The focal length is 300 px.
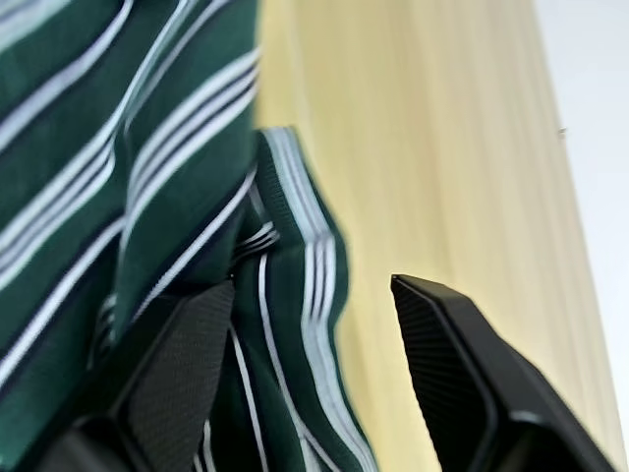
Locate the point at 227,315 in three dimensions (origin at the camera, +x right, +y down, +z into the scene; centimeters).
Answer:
(-2.6, 1.8, 8.9)

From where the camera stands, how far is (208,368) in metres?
0.079

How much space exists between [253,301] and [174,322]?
0.156ft

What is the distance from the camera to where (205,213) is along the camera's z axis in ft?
0.289

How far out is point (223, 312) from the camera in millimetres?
86

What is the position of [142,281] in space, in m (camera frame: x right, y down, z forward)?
(-0.046, 0.007, 0.080)

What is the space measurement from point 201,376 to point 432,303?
0.195 feet

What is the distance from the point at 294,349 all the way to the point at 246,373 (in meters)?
0.020

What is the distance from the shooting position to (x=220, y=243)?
8.9 centimetres

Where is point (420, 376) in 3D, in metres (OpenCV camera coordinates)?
(0.028, 0.033, 0.080)

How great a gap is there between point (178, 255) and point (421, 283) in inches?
2.71

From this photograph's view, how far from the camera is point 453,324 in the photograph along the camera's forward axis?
0.064 m

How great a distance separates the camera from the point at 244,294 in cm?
11.0

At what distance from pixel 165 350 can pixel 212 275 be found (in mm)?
30

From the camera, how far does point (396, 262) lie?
0.183 metres

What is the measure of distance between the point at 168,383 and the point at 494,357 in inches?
2.53

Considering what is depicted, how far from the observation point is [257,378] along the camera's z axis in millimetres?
104

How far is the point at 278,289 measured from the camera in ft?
0.373
